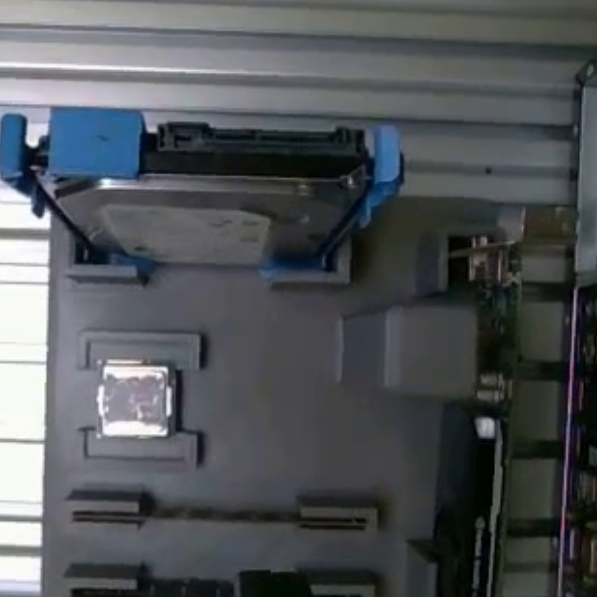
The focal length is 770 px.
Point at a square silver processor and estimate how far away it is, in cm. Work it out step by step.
Position in the image: (132, 391)
Endpoints: (97, 399), (172, 399)
Size in pixels = 172 - 97 = 75 px
Physical size ≈ 3.5 cm
Distance = focal length * physical size / size in pixels = 770 * 3.5 / 75 = 35.9 cm
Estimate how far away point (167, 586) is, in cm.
36.7
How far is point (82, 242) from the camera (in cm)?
32.3
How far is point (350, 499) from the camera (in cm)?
37.0
